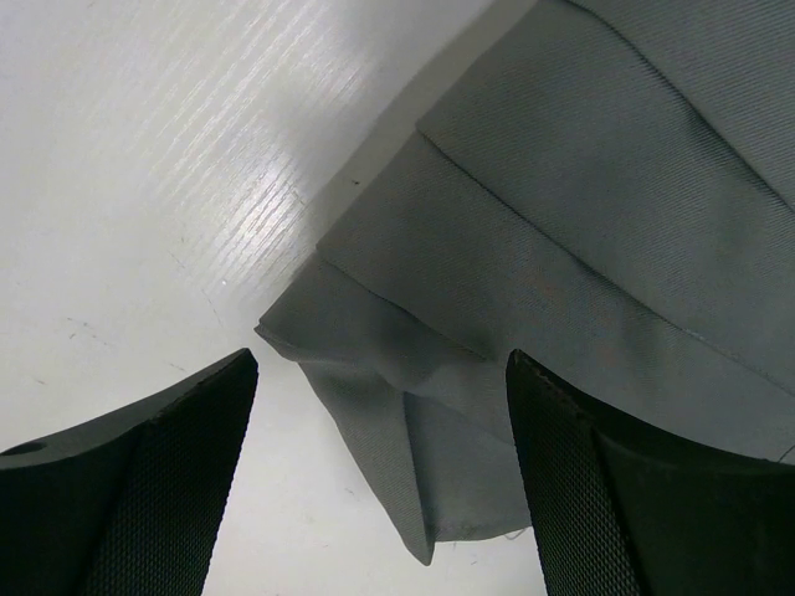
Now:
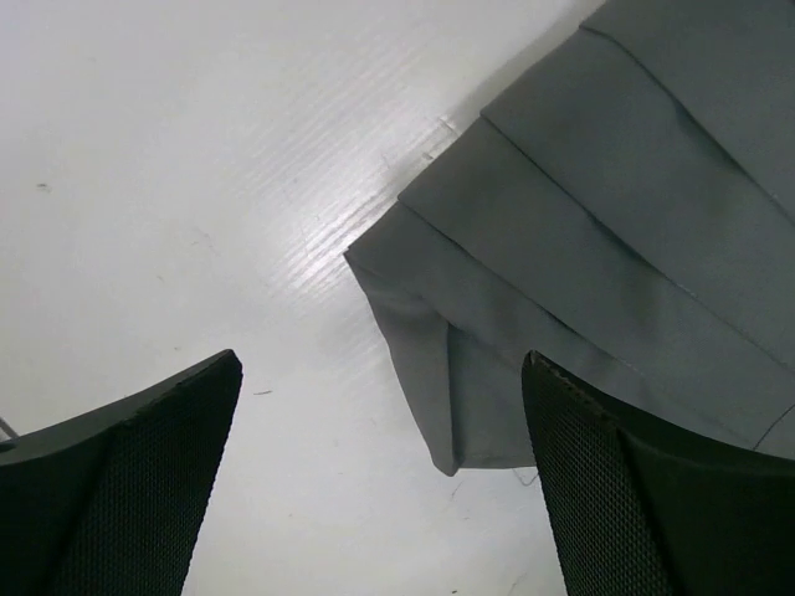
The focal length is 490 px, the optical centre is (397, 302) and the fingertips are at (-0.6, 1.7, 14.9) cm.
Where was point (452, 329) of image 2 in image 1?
[409, 396]
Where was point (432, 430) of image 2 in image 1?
[400, 512]
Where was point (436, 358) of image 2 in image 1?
[394, 429]
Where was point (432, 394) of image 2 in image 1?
[396, 473]
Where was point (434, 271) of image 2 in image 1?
[375, 333]
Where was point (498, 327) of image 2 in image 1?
[465, 390]
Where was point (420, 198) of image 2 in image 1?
[344, 247]
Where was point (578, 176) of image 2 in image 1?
[557, 207]
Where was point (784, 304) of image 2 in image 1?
out of view
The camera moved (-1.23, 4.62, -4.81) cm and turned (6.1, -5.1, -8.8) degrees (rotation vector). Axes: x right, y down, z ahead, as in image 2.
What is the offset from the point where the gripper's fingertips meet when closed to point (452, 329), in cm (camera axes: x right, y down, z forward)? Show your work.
In image 1: (409, 396)
Lens distortion: small
With the camera's turn undone = (409, 396) rotated by (-6.1, 5.1, 8.8) degrees = (435, 456)
Shift in y = 456 − 329 = 127 px
Pixels from centre = 456 − 302 = 154 px
Depth = (focal length × move down − pixels from centre × move ahead) / shift = (490 × 4.62 − 154 × (-4.81)) / 127 = (2263.8 − (-740.74)) / 127 = 3004.54 / 127 = 23.7 cm
Right of the camera = (x − centre x) × depth / focal length = (452 − 397) × 23.7 / 490 = 2.7 cm
Down from the camera = (y − centre y) × depth / focal length = (329 − 302) × 23.7 / 490 = 1.3 cm
Offset = (right, down, depth) − fingertips = (2.7, 1.3, 23.7) − (-0.6, 1.7, 14.9) = (3.3, -0.4, 8.8) cm
Is that point where the fingertips would close? no
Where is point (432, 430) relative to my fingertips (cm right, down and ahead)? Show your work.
In image 1: (400, 512)
Lens distortion: small
With the camera's turn undone = (400, 512) rotated by (-6.1, 5.1, 8.8) degrees = (407, 578)
Shift in y = 578 − 430 = 148 px
Pixels from centre = 578 − 302 = 276 px
Depth = (focal length × move down − pixels from centre × move ahead) / shift = (490 × 4.62 − 276 × (-4.81)) / 148 = (2263.8 − (-1327.56)) / 148 = 3591.36 / 148 = 24.3 cm
Right of the camera = (x − centre x) × depth / focal length = (432 − 397) × 24.3 / 490 = 1.7 cm
Down from the camera = (y − centre y) × depth / focal length = (430 − 302) × 24.3 / 490 = 6.3 cm
Offset = (right, down, depth) − fingertips = (1.7, 6.3, 24.3) − (-0.6, 1.7, 14.9) = (2.3, 4.6, 9.4) cm
Is that point where the fingertips would close? no
